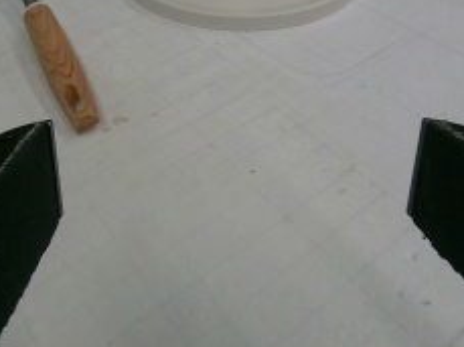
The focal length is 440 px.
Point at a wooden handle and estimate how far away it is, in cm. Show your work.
Location: (57, 59)
Edges: (45, 74), (78, 59)
Span in the image = sqrt((78 - 45)^2 + (74 - 59)^2) = 36 px
Actual span: about 2.2 cm
Depth = focal length * actual span / span in the image = 440 * 2.2 / 36 = 26.9 cm
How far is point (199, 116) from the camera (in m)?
0.258
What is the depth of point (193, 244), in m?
0.199
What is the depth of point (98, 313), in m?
0.179
